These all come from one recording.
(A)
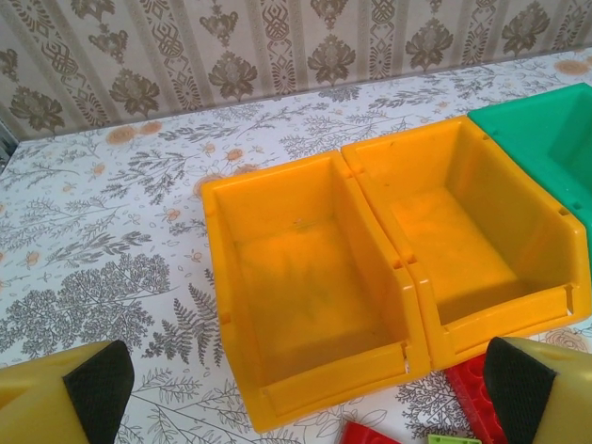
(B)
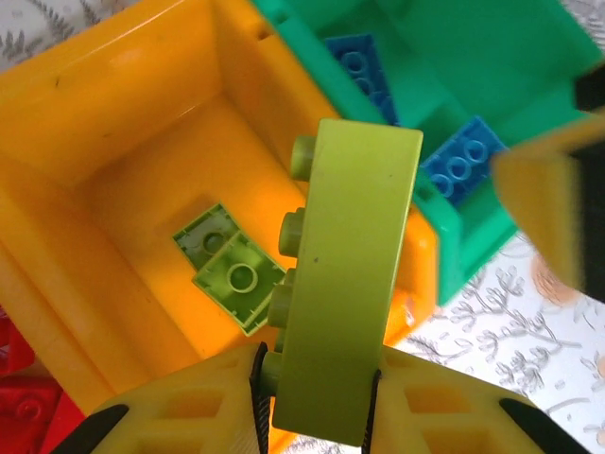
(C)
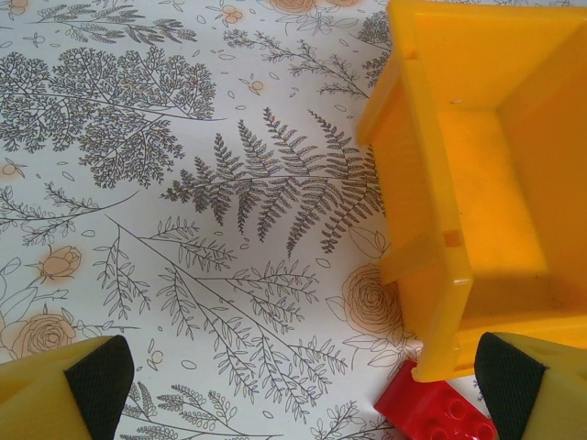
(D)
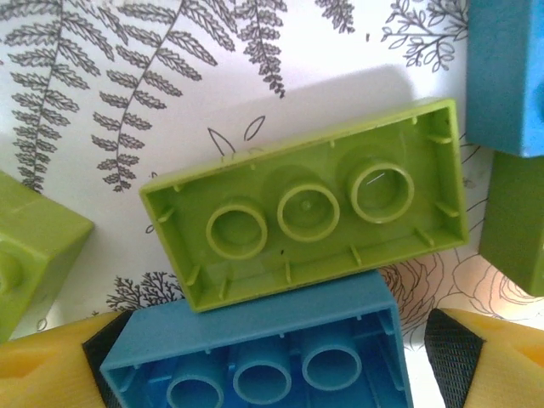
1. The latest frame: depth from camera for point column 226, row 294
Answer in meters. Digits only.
0.077
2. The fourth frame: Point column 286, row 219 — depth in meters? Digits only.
0.074
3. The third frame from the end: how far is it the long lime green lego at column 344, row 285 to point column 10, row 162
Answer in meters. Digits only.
0.142
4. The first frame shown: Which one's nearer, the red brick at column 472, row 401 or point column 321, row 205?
red brick at column 472, row 401
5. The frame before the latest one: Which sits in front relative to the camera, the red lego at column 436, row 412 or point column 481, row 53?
red lego at column 436, row 412
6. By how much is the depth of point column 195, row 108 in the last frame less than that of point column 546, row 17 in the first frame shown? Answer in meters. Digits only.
0.432
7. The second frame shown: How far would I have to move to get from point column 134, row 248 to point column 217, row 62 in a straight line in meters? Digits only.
0.105
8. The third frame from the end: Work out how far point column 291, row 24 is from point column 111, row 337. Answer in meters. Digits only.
0.130
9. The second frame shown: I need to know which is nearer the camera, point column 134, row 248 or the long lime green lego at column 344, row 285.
long lime green lego at column 344, row 285
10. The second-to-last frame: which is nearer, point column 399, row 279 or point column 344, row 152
point column 399, row 279
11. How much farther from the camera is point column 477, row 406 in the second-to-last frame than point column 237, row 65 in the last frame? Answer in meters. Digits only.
0.120
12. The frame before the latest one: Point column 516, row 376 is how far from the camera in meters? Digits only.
0.078
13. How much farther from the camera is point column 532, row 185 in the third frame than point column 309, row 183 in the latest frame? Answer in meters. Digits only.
0.163
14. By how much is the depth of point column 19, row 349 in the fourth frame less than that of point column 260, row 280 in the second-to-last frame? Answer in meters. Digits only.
0.131
